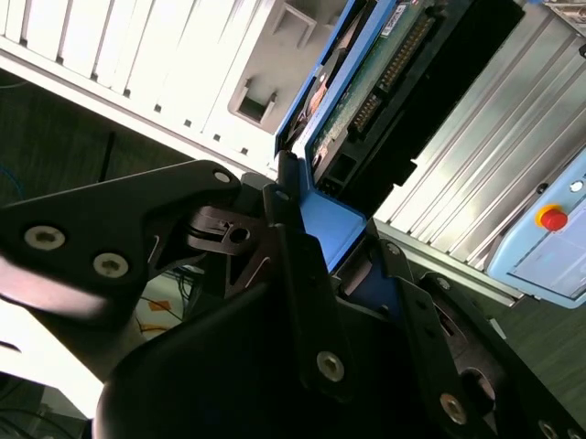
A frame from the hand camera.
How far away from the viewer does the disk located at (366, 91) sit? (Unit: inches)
Approximately 5.1 inches.

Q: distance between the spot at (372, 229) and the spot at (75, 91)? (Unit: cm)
Approximately 44.6 centimetres.

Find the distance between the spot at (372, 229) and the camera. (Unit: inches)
Approximately 5.5 inches.

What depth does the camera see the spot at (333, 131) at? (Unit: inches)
Approximately 5.7 inches.

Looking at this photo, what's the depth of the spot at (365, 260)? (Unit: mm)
Approximately 129 millimetres.

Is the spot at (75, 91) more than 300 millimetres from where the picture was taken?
Yes.

